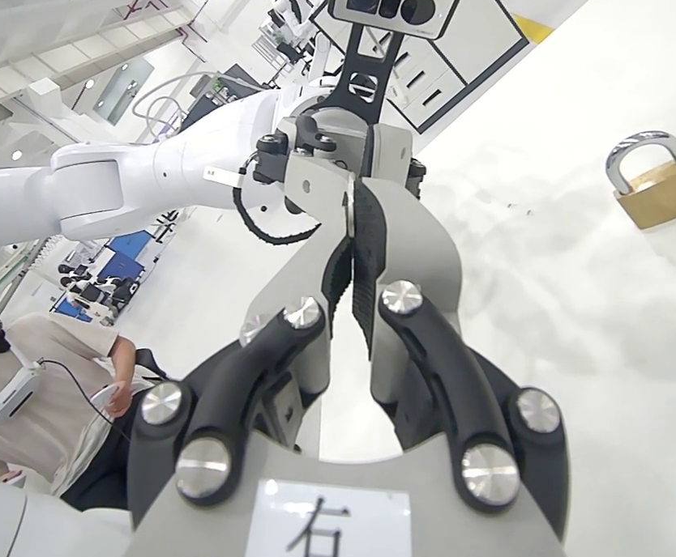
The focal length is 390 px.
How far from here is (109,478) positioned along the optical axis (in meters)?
1.282

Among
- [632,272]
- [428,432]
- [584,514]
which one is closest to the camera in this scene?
[428,432]

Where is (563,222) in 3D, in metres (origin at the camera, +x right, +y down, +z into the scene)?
(0.161, -0.040, 0.272)

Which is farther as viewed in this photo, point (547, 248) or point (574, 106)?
point (574, 106)

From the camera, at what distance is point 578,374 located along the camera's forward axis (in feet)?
0.712

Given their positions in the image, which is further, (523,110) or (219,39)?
(219,39)

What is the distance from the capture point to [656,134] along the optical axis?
0.593 ft

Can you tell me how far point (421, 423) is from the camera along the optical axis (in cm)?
8.6

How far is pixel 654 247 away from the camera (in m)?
0.214

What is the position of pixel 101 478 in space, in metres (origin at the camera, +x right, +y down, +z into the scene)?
(-0.728, 0.620, 1.268)

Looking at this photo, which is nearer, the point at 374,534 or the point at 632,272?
the point at 374,534

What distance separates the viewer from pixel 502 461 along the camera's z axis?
65 millimetres

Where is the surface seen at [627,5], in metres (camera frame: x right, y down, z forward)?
(0.278, -0.255, 0.318)

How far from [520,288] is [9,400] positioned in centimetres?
141.9

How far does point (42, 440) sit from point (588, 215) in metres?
1.491

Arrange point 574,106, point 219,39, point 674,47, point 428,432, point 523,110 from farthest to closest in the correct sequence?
point 219,39 > point 523,110 > point 574,106 > point 674,47 > point 428,432

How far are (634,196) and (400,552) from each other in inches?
9.11

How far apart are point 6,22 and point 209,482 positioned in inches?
222.62

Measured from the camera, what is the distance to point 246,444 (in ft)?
0.224

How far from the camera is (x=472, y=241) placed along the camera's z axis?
0.337 metres

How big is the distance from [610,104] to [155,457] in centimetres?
37.0

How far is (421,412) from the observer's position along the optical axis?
0.085 m

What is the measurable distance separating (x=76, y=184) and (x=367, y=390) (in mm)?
354
